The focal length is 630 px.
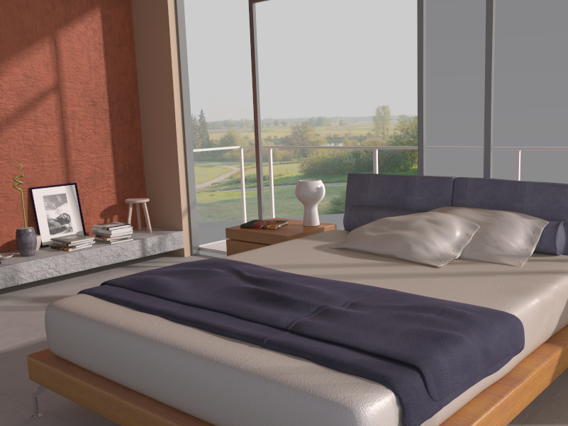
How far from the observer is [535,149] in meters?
4.77

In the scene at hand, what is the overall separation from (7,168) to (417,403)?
15.8 feet

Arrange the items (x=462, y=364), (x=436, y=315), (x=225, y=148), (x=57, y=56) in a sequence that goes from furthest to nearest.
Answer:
(x=225, y=148)
(x=57, y=56)
(x=436, y=315)
(x=462, y=364)

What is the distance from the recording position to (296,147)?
6.39 m

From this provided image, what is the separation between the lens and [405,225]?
11.8 feet

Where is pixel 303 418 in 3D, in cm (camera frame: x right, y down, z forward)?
(6, 61, 187)

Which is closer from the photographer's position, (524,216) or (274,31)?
(524,216)

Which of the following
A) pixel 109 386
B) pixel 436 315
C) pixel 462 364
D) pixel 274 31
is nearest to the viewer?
pixel 462 364

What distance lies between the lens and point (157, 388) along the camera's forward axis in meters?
2.35

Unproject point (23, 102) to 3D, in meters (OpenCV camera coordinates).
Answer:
(-2.33, -0.99, 5.72)

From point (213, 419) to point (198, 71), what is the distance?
70.5 ft

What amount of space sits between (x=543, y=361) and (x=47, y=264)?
4.14 metres

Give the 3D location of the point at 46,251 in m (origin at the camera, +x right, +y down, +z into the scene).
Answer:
(-2.11, 0.34, 5.66)

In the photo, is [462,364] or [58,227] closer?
[462,364]

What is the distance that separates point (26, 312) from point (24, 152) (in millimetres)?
1687

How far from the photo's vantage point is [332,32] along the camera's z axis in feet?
76.0

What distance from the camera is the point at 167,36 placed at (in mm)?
6165

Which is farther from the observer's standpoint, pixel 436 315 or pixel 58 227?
pixel 58 227

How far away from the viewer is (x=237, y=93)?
2297 cm

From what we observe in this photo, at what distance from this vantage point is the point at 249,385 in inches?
79.4

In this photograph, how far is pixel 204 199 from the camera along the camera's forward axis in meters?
23.3

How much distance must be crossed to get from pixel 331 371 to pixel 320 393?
0.15m

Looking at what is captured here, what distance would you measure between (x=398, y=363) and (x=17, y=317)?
3496 millimetres
